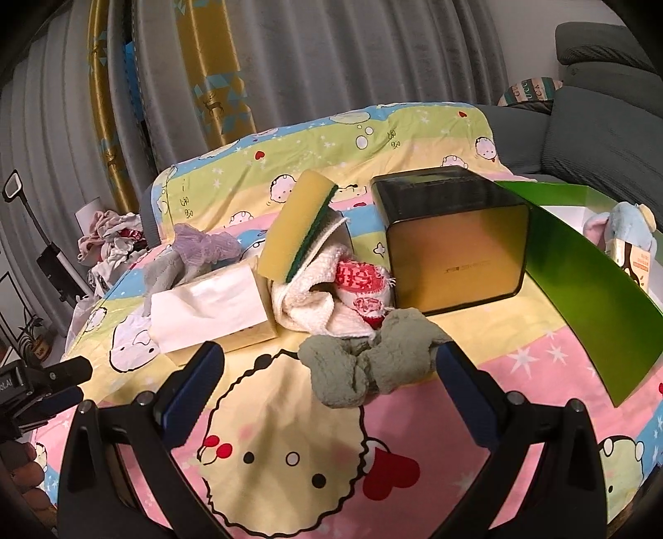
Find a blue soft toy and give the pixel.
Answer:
[634, 231]

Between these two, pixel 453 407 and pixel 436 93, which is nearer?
pixel 453 407

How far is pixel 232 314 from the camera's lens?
0.609 ft

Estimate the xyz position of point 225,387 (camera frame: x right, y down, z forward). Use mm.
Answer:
(-91, 99, 186)

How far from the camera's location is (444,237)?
0.168 m

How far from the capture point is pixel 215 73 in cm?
71.7

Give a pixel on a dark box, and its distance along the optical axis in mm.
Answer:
[455, 252], 174 mm

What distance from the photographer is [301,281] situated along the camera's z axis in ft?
0.631

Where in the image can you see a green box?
[587,264]

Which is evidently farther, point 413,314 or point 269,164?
point 269,164

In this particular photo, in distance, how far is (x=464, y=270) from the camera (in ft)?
0.597

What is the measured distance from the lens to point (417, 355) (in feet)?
0.436

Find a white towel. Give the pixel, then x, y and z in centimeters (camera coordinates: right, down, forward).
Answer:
(314, 297), at (-1.4, 2.0, 19.2)

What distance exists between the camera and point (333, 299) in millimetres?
196

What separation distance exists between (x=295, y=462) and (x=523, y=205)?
23.7 centimetres

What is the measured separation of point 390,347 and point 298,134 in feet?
1.940

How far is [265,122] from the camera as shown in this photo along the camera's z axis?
2.932 feet

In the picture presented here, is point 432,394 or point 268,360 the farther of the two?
point 268,360

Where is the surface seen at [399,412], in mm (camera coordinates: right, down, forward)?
(42, 90, 140)

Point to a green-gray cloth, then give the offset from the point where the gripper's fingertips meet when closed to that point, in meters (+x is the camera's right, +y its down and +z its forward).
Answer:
(369, 360), offset (0.021, 0.017, 0.016)

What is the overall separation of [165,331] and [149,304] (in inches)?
5.92

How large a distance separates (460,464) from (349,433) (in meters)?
0.072
